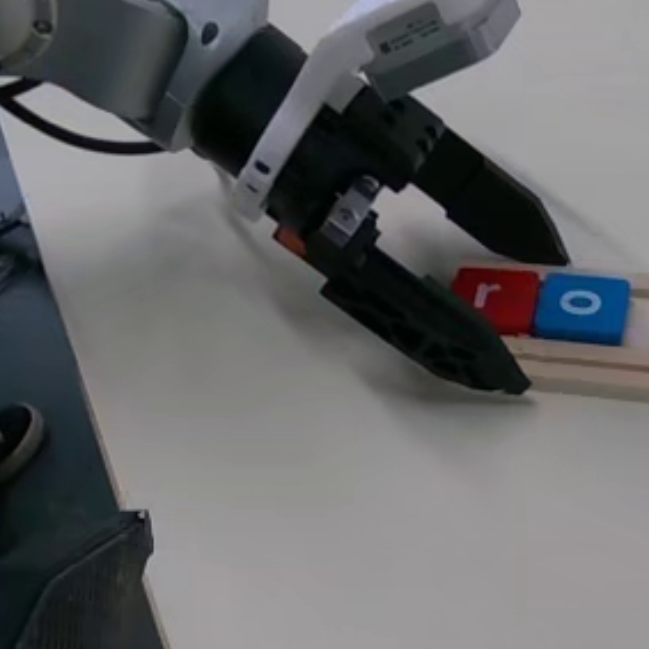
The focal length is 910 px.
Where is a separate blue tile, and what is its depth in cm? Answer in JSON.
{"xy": [583, 310], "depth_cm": 31.2}
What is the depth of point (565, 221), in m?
0.350
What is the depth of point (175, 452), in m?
0.297
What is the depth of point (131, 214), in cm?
38.6
